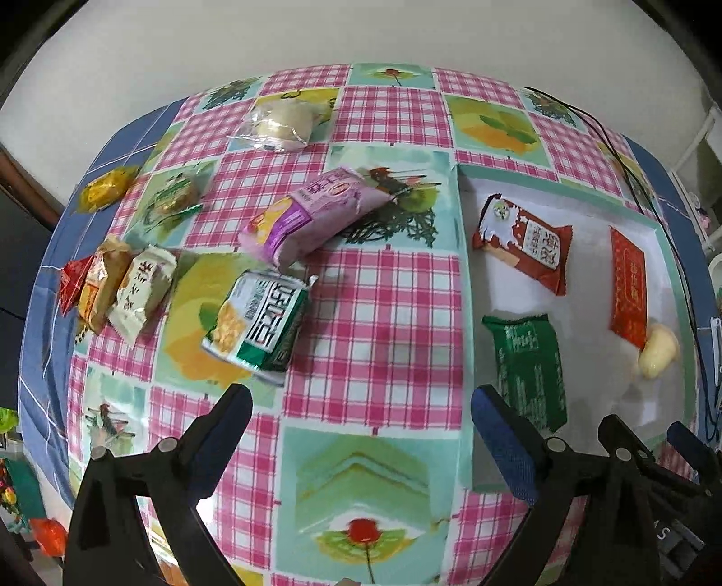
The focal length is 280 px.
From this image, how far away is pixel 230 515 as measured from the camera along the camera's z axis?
142 mm

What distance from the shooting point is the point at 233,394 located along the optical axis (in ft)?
0.303

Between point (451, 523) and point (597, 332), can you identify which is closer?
point (451, 523)

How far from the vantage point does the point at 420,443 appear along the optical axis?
160 mm

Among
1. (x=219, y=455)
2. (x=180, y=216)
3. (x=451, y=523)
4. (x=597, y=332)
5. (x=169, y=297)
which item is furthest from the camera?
(x=180, y=216)

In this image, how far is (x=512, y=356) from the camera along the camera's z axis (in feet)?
0.477

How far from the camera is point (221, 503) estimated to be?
14.5 centimetres

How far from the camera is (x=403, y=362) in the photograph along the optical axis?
0.581ft

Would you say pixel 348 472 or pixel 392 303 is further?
pixel 392 303

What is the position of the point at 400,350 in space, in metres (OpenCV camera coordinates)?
(0.027, 0.027, 0.180)

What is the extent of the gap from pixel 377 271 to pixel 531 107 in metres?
0.355

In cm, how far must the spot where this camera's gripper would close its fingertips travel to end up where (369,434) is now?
5.6

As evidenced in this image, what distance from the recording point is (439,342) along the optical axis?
18.0 cm

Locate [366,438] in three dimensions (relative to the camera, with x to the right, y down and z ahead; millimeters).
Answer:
(4, 82, 162)

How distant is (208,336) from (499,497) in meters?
0.228

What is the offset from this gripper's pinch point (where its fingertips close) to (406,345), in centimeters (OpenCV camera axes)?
(3.1, -1.0, 5.0)

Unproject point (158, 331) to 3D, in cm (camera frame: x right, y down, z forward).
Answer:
(-17.4, 1.9, 19.3)

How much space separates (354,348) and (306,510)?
11.7cm

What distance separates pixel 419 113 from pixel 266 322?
271 mm

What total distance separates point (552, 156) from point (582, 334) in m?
0.210

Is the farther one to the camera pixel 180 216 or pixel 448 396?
pixel 180 216

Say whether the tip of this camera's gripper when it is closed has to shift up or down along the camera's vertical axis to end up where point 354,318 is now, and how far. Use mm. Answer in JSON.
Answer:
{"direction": "up", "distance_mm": 28}

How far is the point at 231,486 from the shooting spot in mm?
150

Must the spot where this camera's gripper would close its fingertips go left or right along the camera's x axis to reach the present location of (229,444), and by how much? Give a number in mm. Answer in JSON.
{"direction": "left", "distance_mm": 46}

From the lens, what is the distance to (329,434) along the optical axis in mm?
164

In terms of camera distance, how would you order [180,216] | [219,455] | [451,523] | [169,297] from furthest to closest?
[180,216]
[169,297]
[451,523]
[219,455]

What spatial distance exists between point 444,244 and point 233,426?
0.184 m
